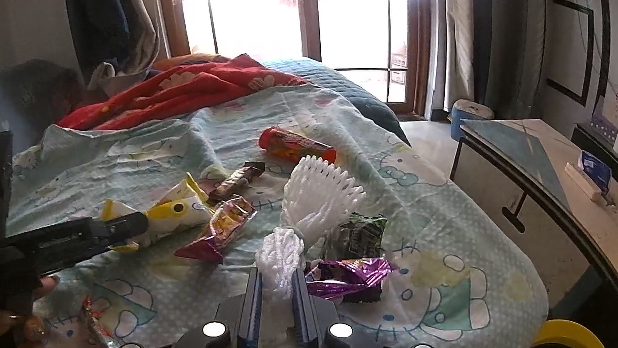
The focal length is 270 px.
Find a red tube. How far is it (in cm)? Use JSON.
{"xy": [296, 144], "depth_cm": 29.7}
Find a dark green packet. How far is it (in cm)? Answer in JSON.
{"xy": [356, 236], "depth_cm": 19.2}
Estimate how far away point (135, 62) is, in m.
1.03
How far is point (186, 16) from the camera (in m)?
1.26
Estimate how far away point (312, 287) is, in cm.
13.3
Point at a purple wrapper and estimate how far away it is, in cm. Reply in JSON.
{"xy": [350, 276], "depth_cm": 14.3}
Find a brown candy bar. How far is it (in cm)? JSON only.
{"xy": [236, 180], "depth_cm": 26.4}
